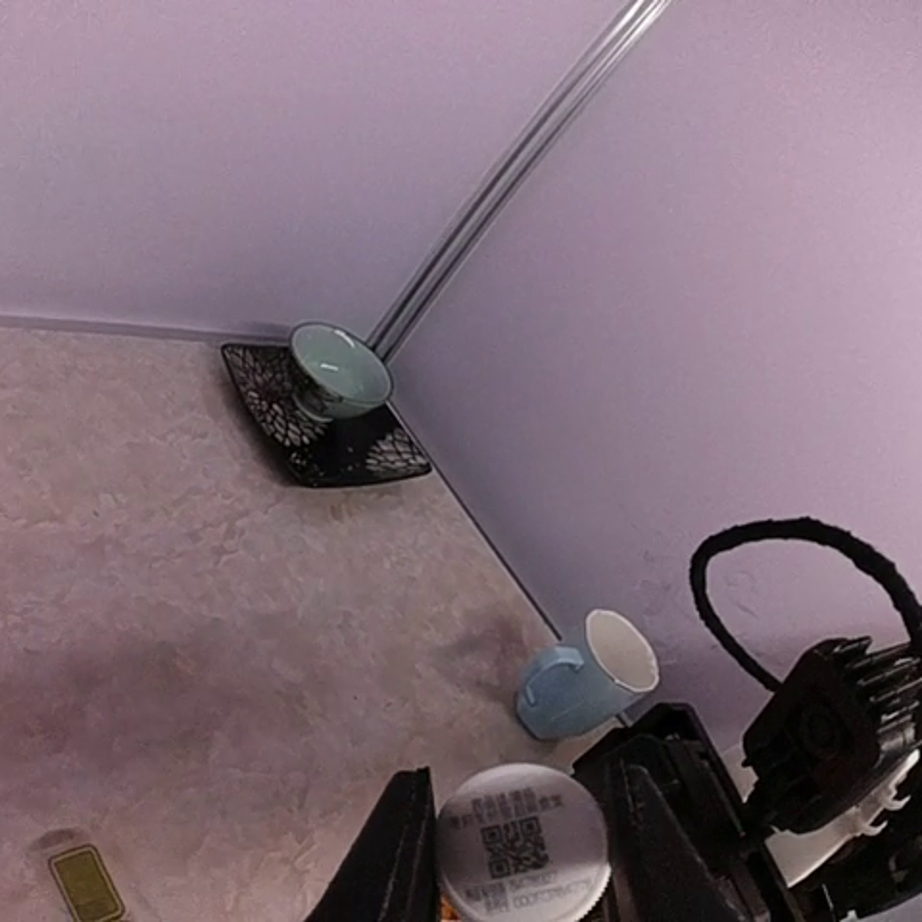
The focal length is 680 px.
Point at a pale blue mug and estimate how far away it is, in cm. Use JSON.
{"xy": [581, 682], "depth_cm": 51.5}
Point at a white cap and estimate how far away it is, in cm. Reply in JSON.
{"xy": [521, 826], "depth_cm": 8.2}
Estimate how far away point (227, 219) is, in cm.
60.6
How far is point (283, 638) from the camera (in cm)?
47.3
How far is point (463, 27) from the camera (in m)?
0.589
